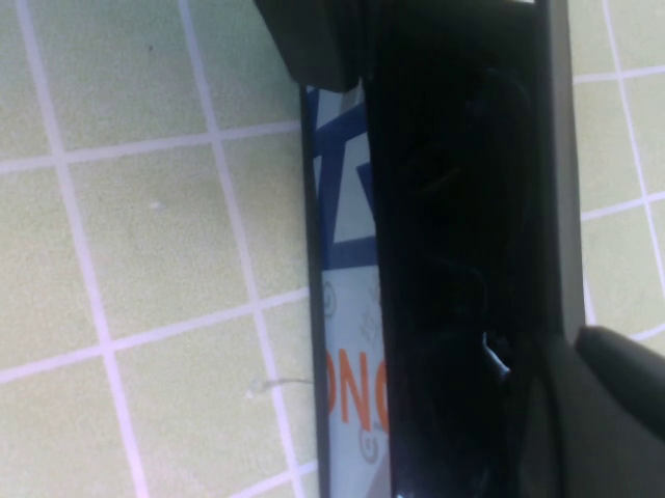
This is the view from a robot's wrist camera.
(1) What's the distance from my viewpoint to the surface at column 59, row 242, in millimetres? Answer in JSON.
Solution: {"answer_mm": 159}
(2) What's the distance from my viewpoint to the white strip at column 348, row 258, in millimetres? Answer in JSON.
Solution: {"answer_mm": 156}
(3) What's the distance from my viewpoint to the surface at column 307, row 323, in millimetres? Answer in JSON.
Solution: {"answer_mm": 186}
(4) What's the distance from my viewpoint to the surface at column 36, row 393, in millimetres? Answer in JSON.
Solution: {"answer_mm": 155}
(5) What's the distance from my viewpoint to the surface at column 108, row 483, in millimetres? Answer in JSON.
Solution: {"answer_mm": 160}
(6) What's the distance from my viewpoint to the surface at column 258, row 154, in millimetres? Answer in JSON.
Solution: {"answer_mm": 183}
